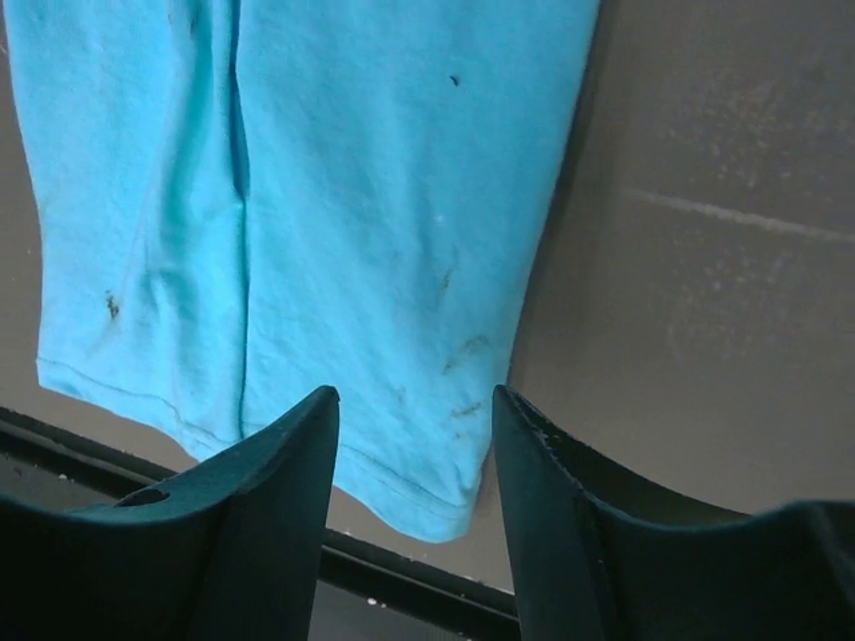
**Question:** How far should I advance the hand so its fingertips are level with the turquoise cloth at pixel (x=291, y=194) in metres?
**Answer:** Projected onto the approach axis, the distance from the fingertips to the turquoise cloth comes to 0.067 m.

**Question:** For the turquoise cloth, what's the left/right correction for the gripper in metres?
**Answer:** Measured sideways from the fingers, the position of the turquoise cloth is 0.042 m left.

